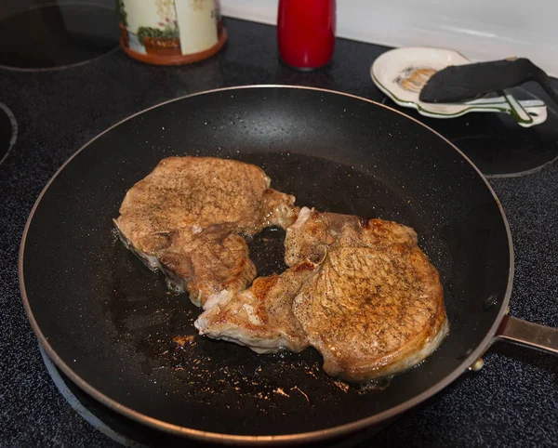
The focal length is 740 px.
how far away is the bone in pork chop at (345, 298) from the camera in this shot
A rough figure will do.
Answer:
0.44 m
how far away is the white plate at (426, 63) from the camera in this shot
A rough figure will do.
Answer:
0.63 m
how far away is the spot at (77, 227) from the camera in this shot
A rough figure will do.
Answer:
0.50 m
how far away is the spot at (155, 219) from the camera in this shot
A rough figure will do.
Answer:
0.48 m
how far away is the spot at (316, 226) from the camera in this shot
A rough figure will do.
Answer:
0.48 m
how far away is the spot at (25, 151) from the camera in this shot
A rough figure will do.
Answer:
0.58 m
